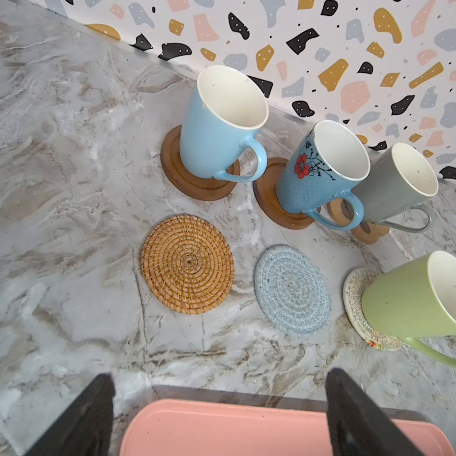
Operator: What would it take, sideways and vertically, for the arm to point at the light blue mug @ [228, 106]?
Robot: Right by 1.6 cm, up by 4.4 cm.
Operator: Distance from the jaw tips to the light blue mug @ [228, 106] along the approach axis?
Robot: 31.0 cm.
Operator: Would the gripper have to move left or right to meet the light green mug @ [423, 300]?
Robot: Right.
Operator: How far apart are the jaw tips and the cream coaster @ [361, 277]?
Robot: 38.4 cm.
Operator: Operator question: is the pale blue coaster @ [293, 296] on the right of the gripper? (yes/no)
Robot: Yes.
